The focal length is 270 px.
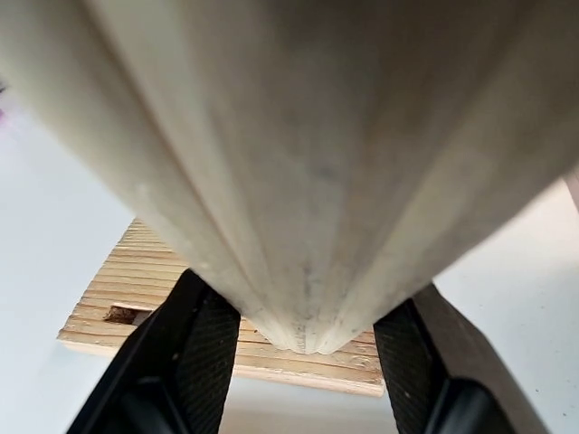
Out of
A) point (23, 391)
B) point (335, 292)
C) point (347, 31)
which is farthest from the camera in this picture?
point (23, 391)

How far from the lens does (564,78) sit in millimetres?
33

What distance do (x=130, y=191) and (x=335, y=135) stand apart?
36mm

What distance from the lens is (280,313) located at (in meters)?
0.075

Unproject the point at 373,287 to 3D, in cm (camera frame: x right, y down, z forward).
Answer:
(1.7, 1.2, 6.2)

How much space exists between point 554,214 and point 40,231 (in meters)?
0.513

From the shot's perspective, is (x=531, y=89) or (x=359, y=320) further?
(x=359, y=320)

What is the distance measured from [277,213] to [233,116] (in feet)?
0.056

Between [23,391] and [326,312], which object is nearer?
[326,312]

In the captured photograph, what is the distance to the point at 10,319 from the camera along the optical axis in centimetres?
23.1

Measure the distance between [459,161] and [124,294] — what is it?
181 millimetres

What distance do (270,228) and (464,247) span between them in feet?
0.121

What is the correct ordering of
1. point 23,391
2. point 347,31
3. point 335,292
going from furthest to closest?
point 23,391, point 335,292, point 347,31

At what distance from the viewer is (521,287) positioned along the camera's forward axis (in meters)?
0.207

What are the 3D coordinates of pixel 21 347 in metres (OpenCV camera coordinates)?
(-0.219, 0.090, 0.214)

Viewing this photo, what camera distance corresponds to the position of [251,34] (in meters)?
0.031

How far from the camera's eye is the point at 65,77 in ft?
0.116

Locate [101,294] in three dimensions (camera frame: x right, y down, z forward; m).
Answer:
(-0.117, 0.036, 0.164)

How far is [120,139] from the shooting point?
40 mm

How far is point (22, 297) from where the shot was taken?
0.803 ft

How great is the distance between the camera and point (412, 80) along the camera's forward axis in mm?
33

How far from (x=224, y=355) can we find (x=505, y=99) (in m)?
0.079

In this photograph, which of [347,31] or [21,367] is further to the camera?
[21,367]
